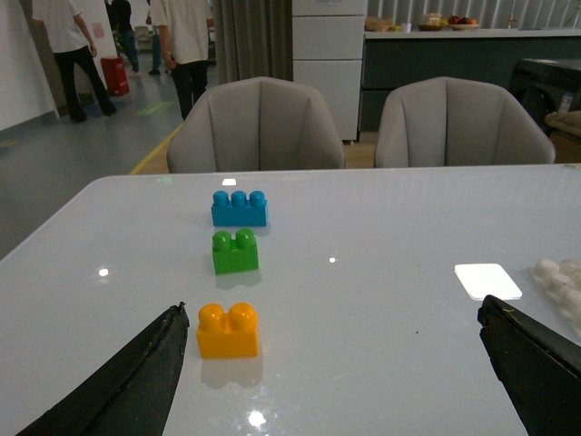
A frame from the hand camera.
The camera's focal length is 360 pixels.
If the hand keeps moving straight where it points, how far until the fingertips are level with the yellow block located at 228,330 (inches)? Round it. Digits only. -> 8
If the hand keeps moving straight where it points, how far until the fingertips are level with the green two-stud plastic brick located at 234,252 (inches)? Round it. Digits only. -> 14
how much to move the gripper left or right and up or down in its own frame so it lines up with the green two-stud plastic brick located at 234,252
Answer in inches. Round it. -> left by 3, down by 9
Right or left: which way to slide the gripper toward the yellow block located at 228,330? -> left
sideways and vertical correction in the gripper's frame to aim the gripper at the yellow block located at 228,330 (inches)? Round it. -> left by 3, down by 9
